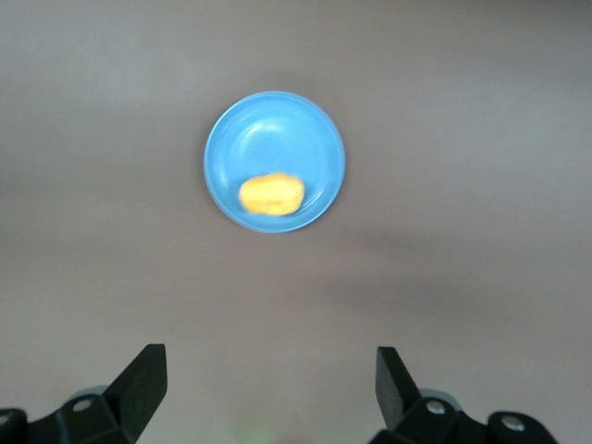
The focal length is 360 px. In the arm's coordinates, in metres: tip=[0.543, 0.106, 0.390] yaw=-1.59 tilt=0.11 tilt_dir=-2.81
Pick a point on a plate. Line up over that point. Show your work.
Plate: pixel (274, 131)
Spot straight below the gripper: (278, 212)
Offset right in the picture: about -0.004 m
Offset up in the picture: about 0.112 m
Picture right, in the arm's axes = (cos(yaw), sin(yaw)) = (cos(-1.59), sin(-1.59)) = (-0.019, -1.000)
Picture up, in the arm's axes = (-sin(yaw), cos(yaw)) = (1.000, -0.019)
Move = offset right * picture right + offset up * picture up = -0.004 * (-0.019, -1.000) + 0.112 * (1.000, -0.019) = (0.112, 0.002) m
Target = tip + move = (0.543, 0.106) + (0.112, 0.002) = (0.655, 0.108) m
Distance to move = sqrt(0.112^2 + 0.002^2) = 0.112 m
Lined up before the move (within 0.02 m)? 0.112 >= 0.02, so no
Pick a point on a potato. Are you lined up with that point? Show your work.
Potato: pixel (276, 193)
Spot straight below the gripper: (278, 212)
Offset right in the picture: about -0.003 m
Offset up in the picture: about 0.028 m
Picture right, in the arm's axes = (cos(yaw), sin(yaw)) = (cos(-1.59), sin(-1.59)) = (-0.019, -1.000)
Picture up, in the arm's axes = (-sin(yaw), cos(yaw)) = (1.000, -0.019)
Move = offset right * picture right + offset up * picture up = -0.003 * (-0.019, -1.000) + 0.028 * (1.000, -0.019) = (0.028, 0.002) m
Target = tip + move = (0.543, 0.106) + (0.028, 0.002) = (0.571, 0.108) m
Distance to move = sqrt(0.028^2 + 0.002^2) = 0.028 m
Lined up (within 0.02 m)? 0.028 >= 0.02, so no
